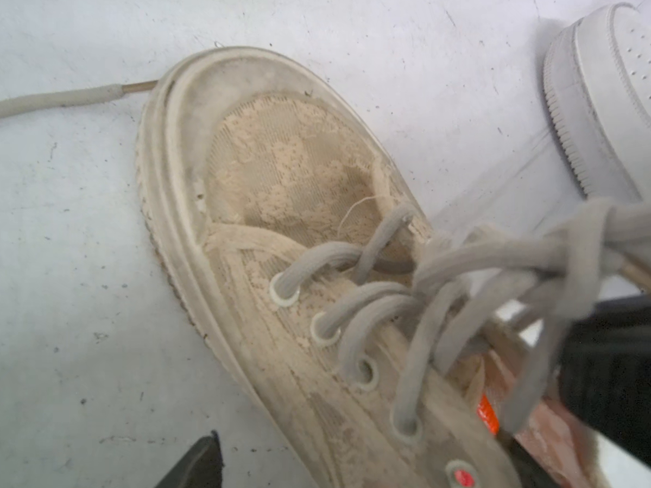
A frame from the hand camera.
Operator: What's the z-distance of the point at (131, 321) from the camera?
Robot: It's about 135 mm away.
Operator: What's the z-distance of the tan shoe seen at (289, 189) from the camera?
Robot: It's about 131 mm away.
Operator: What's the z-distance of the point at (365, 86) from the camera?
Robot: It's about 204 mm away.
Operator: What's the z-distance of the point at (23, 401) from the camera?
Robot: It's about 120 mm away.
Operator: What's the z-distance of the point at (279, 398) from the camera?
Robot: It's about 100 mm away.
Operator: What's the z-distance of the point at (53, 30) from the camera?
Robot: It's about 154 mm away.
